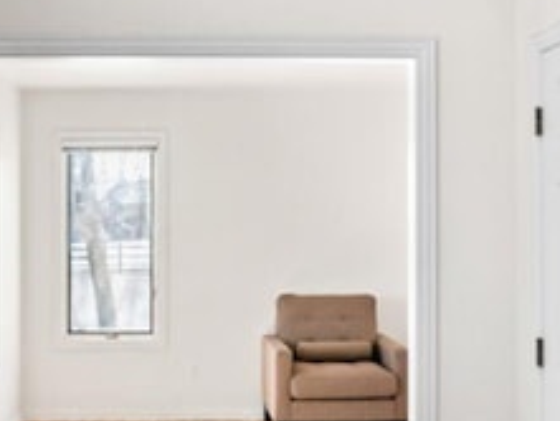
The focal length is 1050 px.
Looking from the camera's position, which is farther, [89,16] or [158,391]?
[158,391]

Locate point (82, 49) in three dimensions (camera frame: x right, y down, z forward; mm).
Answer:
(-645, -523, 3400)

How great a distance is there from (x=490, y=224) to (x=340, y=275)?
14.2ft

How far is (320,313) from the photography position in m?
7.36

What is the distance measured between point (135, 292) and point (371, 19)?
463cm

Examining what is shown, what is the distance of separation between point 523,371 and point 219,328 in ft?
14.7

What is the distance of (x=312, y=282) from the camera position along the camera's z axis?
25.6ft

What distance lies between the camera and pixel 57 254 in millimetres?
7653

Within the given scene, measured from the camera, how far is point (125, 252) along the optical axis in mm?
7726

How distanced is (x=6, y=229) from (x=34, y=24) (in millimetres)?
3942

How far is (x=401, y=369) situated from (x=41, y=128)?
313 centimetres

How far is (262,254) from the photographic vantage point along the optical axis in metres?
7.77

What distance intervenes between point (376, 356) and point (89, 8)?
4.33 metres

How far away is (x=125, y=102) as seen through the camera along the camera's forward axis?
7698mm

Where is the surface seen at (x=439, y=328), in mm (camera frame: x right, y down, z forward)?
(522, 389, 3488)

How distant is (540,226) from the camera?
3.32 m

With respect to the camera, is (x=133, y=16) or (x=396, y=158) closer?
(x=133, y=16)

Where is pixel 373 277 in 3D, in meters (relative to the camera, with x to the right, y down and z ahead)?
(0.68, 0.50, 7.81)

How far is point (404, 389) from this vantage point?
6.79 meters

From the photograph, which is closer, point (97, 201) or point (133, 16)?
point (133, 16)

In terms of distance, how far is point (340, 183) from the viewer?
25.7 feet
